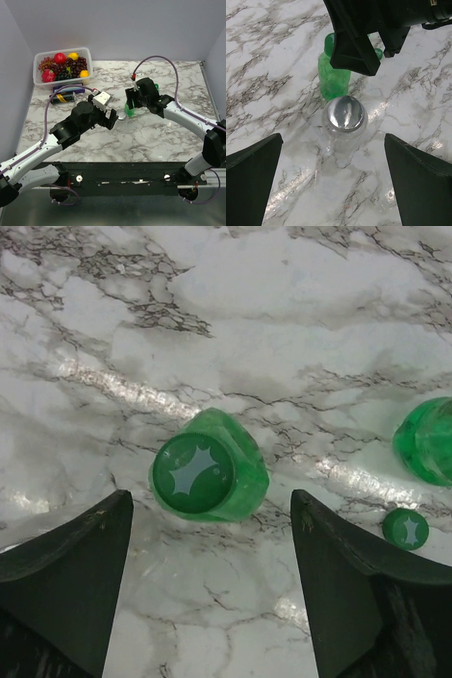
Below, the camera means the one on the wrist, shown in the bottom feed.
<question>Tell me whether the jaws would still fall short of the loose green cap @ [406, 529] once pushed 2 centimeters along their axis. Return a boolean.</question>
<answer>true</answer>
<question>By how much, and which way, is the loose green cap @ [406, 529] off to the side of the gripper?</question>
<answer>Around 5 inches right.</answer>
